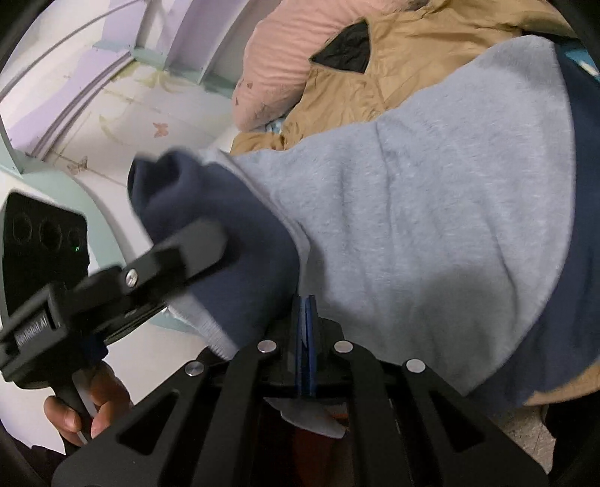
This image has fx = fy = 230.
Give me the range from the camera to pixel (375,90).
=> Somewhere near 0.263m.
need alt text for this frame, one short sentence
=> A wide-angle view past a black gripper shows a grey and navy fabric item in front of a tan garment and a pink cushion.
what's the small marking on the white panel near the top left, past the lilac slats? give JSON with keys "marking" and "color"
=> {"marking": "butterfly", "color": "reddish-brown"}
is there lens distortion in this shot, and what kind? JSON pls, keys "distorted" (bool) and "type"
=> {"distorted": true, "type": "fisheye / wide-angle"}
